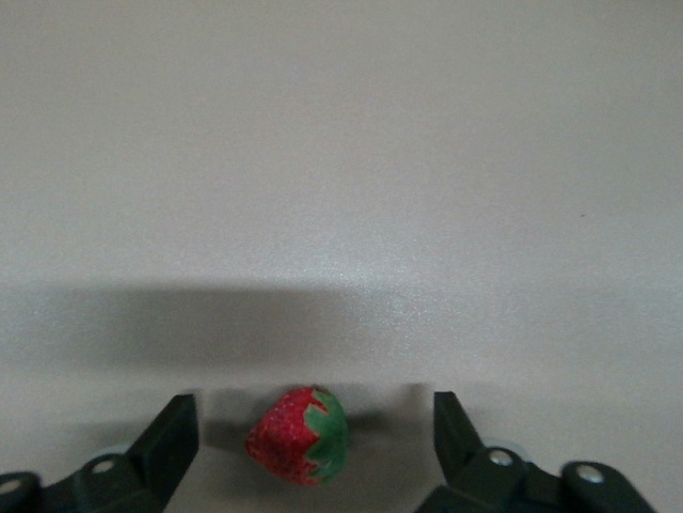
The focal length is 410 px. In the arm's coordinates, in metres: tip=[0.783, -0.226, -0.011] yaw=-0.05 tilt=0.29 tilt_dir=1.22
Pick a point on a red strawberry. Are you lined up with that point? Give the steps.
Red strawberry: at (300, 438)
Going straight down, the gripper lands at: (317, 408)
Gap right in the image ≈ -0.006 m
Gap up in the image ≈ -0.004 m
Image right, in the arm's axes = (cos(yaw), sin(yaw)) = (cos(-0.05), sin(-0.05)) = (0.999, -0.050)
Image up, in the arm's axes = (-sin(yaw), cos(yaw)) = (0.050, 0.999)
Move = gap right × image right + gap up × image up = -0.006 × (0.999, -0.050) + (-0.004) × (0.050, 0.999) = (-0.006, -0.004) m
New position = tip + move = (0.783, -0.226) + (-0.006, -0.004) = (0.777, -0.230) m
Length of the move = √((-0.006)² + (-0.004)²) = 0.007 m
Lined up (within 0.02 m)? 0.007 < 0.02, so yes
